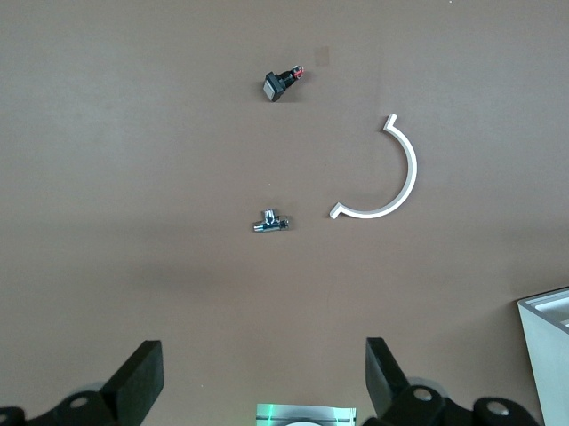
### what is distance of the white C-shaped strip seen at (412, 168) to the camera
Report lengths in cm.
It's 56.2 cm away.

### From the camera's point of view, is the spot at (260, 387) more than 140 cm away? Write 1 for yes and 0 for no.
0

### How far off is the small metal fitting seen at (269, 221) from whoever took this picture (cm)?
58.3 cm or so.

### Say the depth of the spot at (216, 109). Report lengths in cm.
Its depth is about 56.4 cm.

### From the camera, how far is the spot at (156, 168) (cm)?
58.3 cm or so.

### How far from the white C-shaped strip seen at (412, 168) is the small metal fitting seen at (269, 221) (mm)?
Straight line: 251 mm.

